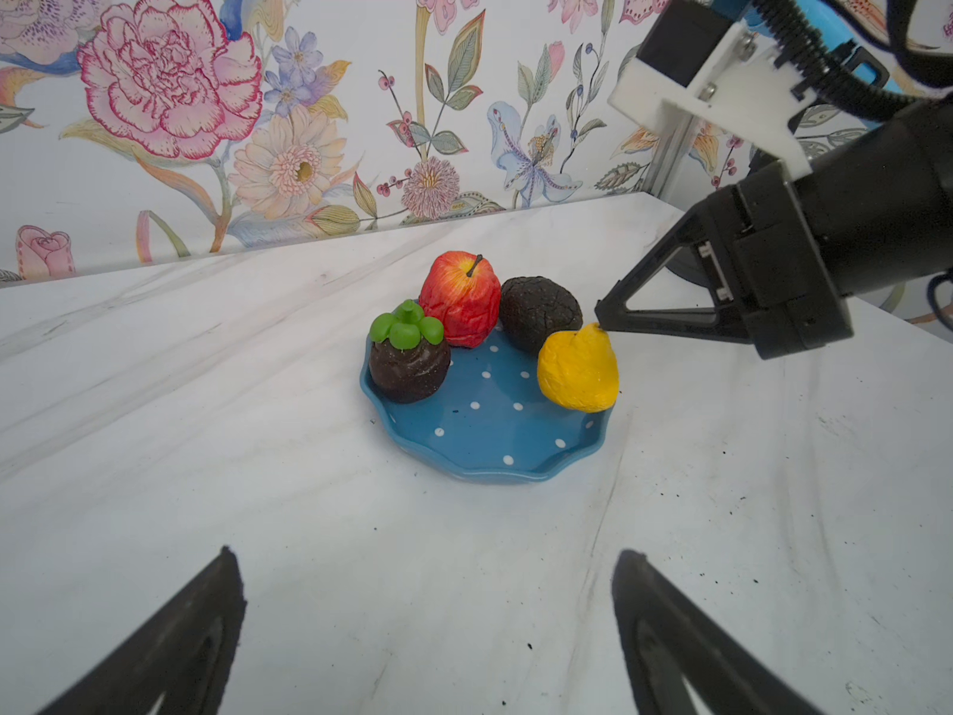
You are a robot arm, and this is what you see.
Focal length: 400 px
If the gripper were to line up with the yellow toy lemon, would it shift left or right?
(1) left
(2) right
2
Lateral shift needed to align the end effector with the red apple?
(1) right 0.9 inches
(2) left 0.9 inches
1
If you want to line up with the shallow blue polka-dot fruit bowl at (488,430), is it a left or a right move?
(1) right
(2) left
1
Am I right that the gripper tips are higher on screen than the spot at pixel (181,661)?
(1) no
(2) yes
2
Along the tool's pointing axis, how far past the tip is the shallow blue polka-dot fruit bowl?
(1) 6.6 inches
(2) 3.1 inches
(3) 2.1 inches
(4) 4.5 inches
1
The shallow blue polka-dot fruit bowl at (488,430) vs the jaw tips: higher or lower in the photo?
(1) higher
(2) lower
1
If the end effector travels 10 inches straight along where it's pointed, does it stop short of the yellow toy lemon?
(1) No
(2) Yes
1
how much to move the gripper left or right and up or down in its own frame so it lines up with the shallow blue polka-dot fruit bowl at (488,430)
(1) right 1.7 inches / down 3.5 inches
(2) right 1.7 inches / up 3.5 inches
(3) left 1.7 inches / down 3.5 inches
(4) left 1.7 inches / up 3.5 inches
1
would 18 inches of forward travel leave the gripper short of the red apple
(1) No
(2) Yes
1
